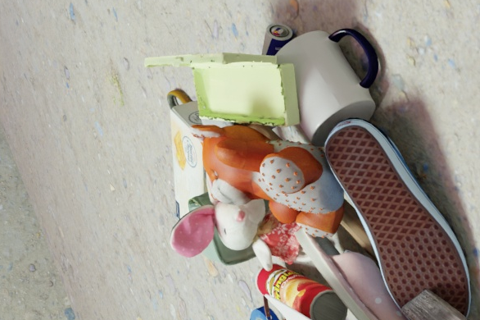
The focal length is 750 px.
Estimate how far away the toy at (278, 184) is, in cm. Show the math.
Edges: (192, 133), (342, 192)
Real size ~ 17.7 cm
Size in pixels = sqrt((342 - 192)**2 + (192 - 133)**2) = 161 px
Depth = focal length * real size / size in pixels = 750 * 17.7 / 161 = 82.5 cm
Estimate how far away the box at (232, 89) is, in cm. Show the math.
Edges: (144, 64), (294, 72)
Real size ~ 16.6 cm
Size in pixels = sqrt((294 - 144)**2 + (72 - 64)**2) = 150 px
Depth = focal length * real size / size in pixels = 750 * 16.6 / 150 = 83.0 cm
